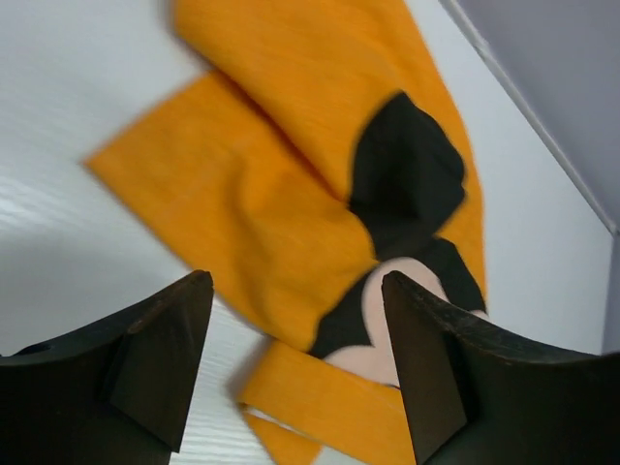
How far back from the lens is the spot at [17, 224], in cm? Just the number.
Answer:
16.7
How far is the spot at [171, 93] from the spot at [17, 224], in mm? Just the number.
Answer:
101
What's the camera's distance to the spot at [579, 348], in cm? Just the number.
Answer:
57.5
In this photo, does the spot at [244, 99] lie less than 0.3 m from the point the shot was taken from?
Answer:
yes
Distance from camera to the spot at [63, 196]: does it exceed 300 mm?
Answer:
no
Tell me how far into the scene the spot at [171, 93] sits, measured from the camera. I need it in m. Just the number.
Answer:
0.210
